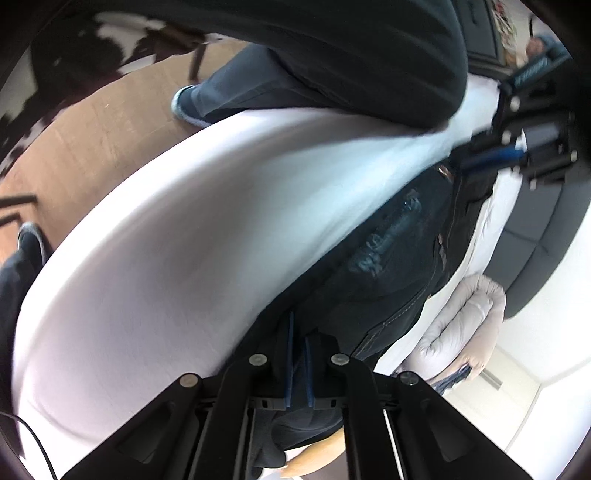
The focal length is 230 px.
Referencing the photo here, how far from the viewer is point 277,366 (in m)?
0.07

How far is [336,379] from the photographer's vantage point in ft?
0.23

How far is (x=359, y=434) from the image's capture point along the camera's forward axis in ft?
0.14

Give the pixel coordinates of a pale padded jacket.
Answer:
(462, 325)

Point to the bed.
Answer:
(185, 240)

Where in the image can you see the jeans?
(399,259)
